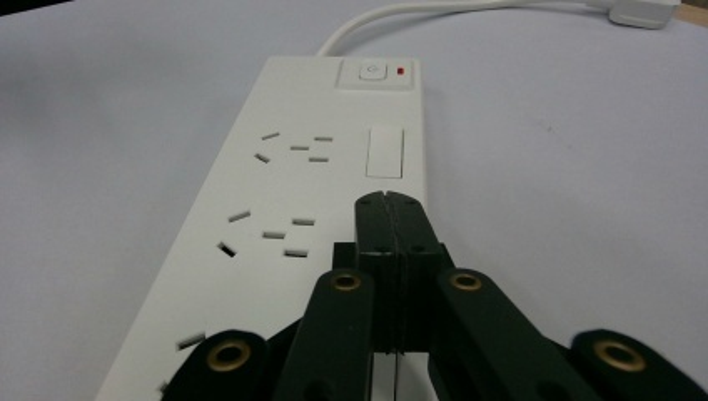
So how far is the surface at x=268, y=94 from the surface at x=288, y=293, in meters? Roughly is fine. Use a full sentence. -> The direct distance between the surface at x=268, y=94 and the surface at x=288, y=293 works out to 0.11 metres.
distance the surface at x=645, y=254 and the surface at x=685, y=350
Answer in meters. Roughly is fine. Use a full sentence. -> In the real scene, the surface at x=645, y=254 and the surface at x=685, y=350 are separated by 0.04 metres, point to point.
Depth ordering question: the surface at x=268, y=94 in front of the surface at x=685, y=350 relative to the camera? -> no
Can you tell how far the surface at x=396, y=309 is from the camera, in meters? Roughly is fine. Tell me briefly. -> The depth at the surface at x=396, y=309 is 0.07 metres.
